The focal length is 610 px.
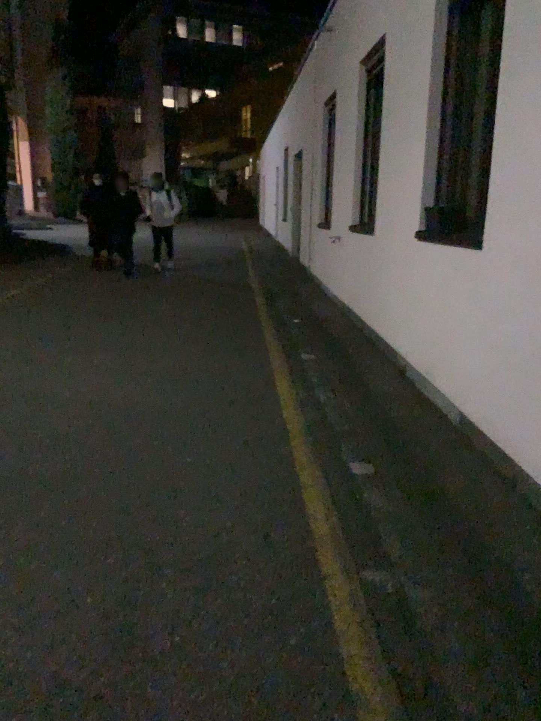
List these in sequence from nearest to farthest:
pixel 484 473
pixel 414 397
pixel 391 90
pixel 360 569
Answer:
pixel 360 569 < pixel 484 473 < pixel 414 397 < pixel 391 90

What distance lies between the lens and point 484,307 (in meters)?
3.12

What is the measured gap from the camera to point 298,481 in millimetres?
3090

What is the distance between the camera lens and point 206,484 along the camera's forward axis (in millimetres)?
3010

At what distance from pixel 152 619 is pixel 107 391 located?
96.5 inches

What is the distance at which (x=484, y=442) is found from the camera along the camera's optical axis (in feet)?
10.4

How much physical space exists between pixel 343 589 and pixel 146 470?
1288 millimetres

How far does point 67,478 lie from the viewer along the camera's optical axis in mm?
2979

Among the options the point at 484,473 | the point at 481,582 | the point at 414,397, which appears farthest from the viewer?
the point at 414,397

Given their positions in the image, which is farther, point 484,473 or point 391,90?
point 391,90

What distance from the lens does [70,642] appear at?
6.31ft

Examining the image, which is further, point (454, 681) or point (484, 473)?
point (484, 473)

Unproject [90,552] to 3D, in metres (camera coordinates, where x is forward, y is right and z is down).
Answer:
(2.39, -0.71, 0.79)

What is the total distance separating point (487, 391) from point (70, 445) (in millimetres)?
2265

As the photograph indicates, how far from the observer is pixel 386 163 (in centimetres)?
488

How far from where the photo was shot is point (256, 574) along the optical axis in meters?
2.31

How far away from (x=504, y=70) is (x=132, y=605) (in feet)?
9.33

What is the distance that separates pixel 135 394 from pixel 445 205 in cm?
256

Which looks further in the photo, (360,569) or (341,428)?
(341,428)

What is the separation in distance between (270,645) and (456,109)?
12.2 feet

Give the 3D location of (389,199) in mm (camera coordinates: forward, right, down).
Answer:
(4840, 956, -1221)

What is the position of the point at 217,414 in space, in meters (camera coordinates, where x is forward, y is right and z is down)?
(3.99, -0.35, 0.41)

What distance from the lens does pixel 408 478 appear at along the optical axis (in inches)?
120
